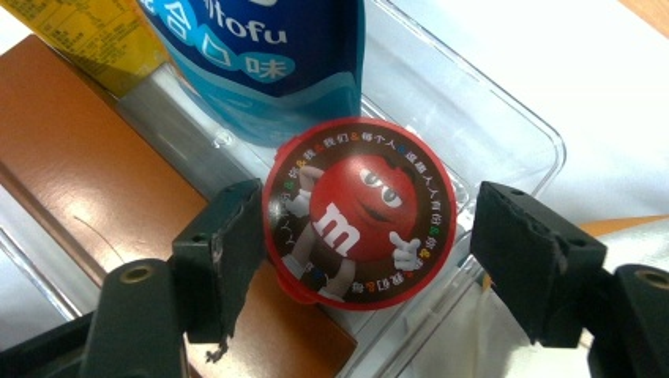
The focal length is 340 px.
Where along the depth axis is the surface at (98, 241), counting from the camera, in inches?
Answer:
4.8 inches
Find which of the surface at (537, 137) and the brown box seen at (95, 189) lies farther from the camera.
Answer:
the surface at (537, 137)
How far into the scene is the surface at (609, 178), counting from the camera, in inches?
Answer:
8.0 inches
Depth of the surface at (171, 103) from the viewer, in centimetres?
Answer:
19.9 centimetres
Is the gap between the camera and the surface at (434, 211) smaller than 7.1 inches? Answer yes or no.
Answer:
yes
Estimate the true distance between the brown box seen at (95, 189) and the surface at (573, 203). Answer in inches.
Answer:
9.4 inches
